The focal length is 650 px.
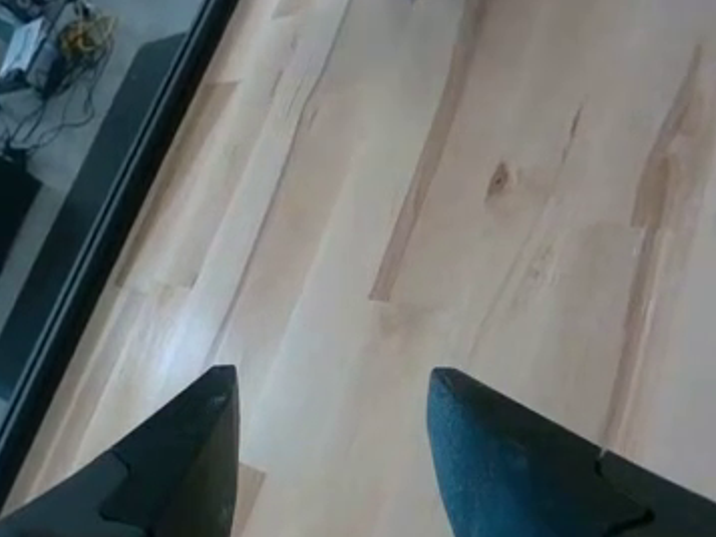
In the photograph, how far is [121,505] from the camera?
2.32 inches

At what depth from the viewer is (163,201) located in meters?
0.46

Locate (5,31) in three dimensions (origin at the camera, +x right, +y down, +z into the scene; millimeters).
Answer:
(-1837, -1244, 3195)

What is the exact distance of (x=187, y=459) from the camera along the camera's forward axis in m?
0.07

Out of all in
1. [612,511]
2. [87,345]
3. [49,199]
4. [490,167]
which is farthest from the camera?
[49,199]

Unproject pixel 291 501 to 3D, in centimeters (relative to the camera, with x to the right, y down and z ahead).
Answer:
(-3.1, 10.7, 29.3)

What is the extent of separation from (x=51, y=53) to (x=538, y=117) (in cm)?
327.2

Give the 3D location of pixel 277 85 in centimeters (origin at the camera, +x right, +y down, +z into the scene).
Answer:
(-5.5, -12.5, 44.2)

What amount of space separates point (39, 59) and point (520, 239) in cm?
328.6

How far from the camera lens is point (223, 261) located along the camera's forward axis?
39.4 cm

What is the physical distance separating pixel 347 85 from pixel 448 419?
13.12 inches

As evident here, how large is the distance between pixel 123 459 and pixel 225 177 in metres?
0.38

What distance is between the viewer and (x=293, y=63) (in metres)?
0.44

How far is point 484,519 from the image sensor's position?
0.09 metres

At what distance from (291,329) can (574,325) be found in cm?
14.1

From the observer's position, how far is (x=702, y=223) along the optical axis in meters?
0.26

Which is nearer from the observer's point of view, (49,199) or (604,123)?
(604,123)

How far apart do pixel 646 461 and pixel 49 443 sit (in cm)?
35.6

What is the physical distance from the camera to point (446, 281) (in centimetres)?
30.3

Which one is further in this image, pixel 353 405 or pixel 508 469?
pixel 353 405

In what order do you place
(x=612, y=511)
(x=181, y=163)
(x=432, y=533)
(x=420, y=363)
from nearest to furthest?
(x=612, y=511) → (x=432, y=533) → (x=420, y=363) → (x=181, y=163)

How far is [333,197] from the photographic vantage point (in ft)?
1.20

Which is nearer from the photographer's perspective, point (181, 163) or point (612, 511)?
point (612, 511)
